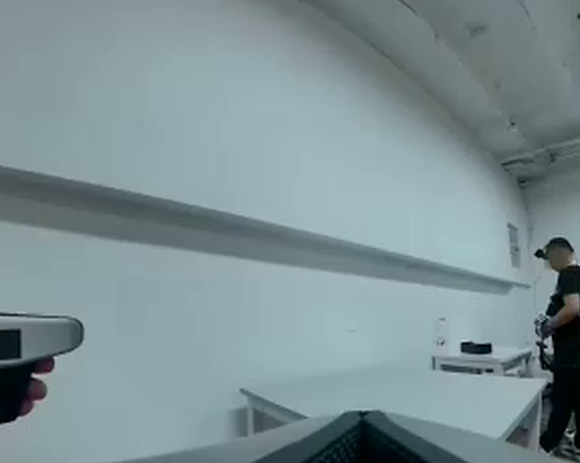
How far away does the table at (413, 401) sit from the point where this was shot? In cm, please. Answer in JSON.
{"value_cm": 89.8}
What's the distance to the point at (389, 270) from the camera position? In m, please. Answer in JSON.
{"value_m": 1.914}
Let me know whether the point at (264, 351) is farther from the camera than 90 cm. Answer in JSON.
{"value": true}
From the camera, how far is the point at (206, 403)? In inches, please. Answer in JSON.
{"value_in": 46.1}
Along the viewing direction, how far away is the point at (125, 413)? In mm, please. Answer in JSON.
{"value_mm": 1017}
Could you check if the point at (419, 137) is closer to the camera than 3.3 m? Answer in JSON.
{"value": true}
